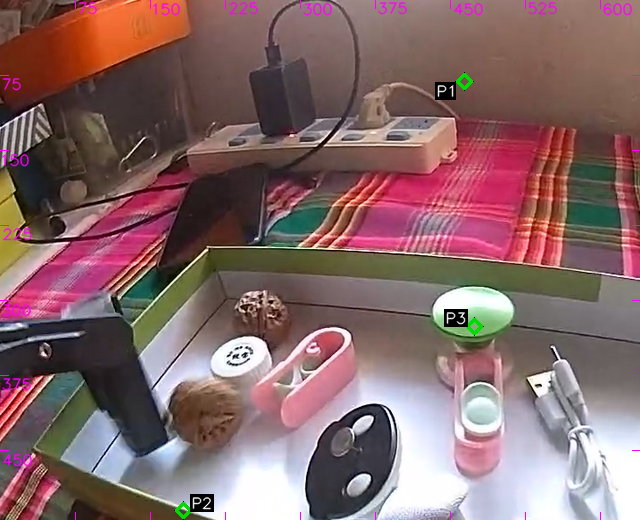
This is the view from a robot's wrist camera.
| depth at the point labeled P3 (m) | 0.20 |
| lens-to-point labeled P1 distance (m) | 0.53 |
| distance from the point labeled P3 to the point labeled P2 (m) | 0.12 |
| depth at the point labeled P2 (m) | 0.15 |
